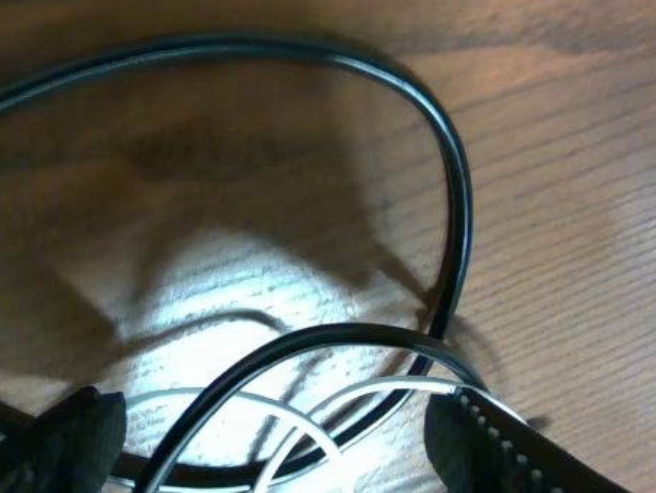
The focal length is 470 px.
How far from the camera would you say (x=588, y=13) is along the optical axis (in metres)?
0.109

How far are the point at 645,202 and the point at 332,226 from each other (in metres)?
0.090

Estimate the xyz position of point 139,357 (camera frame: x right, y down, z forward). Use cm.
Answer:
(-4.2, 2.5, 10.1)

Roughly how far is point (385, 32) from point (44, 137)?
0.068 m

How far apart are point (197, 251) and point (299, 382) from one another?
0.143ft

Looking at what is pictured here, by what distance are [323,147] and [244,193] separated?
0.019 meters

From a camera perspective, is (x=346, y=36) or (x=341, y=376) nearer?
(x=346, y=36)

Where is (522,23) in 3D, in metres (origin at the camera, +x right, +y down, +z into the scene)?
(0.041, -0.047, 0.105)

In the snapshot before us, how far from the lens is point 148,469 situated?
8.9 centimetres

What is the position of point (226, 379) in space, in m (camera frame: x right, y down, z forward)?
(-0.021, 0.027, 0.094)

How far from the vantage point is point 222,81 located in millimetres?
87

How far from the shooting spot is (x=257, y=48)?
0.283 ft

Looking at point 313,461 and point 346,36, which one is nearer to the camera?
point 346,36

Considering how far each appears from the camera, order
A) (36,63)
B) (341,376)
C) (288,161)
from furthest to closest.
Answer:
(341,376), (288,161), (36,63)

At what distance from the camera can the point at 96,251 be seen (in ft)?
0.293

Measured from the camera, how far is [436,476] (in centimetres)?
14.9

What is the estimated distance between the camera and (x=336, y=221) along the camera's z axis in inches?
4.16

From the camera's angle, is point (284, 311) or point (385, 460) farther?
point (385, 460)

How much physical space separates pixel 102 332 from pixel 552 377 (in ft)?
0.427

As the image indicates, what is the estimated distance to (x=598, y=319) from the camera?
148 millimetres

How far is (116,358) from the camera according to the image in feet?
0.324

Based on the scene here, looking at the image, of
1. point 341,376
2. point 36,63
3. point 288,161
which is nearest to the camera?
point 36,63
